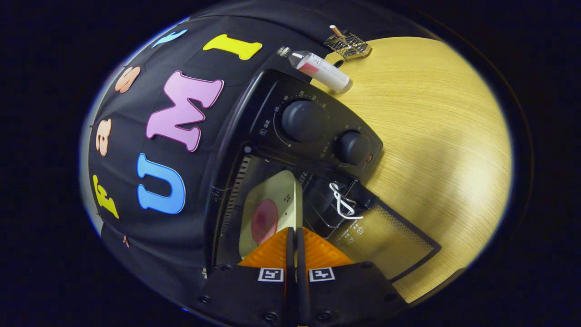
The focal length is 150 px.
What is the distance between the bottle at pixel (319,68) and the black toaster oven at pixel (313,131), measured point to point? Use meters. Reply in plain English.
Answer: The distance from the bottle at pixel (319,68) to the black toaster oven at pixel (313,131) is 0.255 meters.
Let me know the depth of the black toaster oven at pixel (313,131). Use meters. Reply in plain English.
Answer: The distance between the lens and the black toaster oven at pixel (313,131) is 0.107 meters.
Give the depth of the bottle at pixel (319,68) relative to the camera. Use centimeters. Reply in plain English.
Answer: Along the camera's viewing axis, the bottle at pixel (319,68) is 24.1 centimeters out.
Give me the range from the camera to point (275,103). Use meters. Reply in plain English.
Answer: Along the camera's viewing axis, point (275,103) is 0.096 meters out.
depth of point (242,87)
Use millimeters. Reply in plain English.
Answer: The camera sees point (242,87) at a depth of 523 millimeters.
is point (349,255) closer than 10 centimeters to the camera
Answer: no
